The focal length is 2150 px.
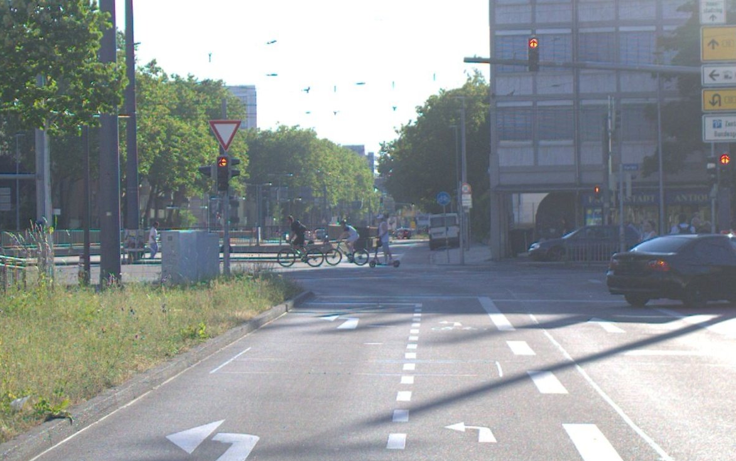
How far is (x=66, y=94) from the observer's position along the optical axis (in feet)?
102

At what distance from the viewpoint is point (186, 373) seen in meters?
20.8

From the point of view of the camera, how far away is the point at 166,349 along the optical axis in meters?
22.8

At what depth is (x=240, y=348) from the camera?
25.9 meters

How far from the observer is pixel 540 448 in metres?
14.8

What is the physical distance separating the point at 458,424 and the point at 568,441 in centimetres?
139

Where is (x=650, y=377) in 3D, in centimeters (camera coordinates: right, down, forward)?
(281, 145, 2150)

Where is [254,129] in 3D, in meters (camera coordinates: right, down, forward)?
(-2.69, -2.38, 51.06)

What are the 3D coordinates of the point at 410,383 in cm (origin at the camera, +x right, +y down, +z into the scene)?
(40, 144, 2042)

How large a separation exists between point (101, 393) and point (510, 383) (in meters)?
4.81

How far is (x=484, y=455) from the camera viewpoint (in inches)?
566

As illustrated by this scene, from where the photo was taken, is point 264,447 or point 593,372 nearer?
point 264,447

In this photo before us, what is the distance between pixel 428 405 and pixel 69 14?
14.3 m

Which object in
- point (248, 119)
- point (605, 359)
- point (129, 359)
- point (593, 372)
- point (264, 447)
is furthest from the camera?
point (248, 119)

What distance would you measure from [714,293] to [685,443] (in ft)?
84.5

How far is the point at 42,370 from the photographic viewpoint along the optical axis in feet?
61.4

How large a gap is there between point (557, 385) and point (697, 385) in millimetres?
1323

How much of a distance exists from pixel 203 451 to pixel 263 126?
36749mm

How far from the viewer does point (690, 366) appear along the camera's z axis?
23.7 meters

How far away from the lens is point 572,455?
566 inches

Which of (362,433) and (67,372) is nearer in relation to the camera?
(362,433)

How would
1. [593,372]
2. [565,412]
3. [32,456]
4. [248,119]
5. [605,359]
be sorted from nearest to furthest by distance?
[32,456]
[565,412]
[593,372]
[605,359]
[248,119]
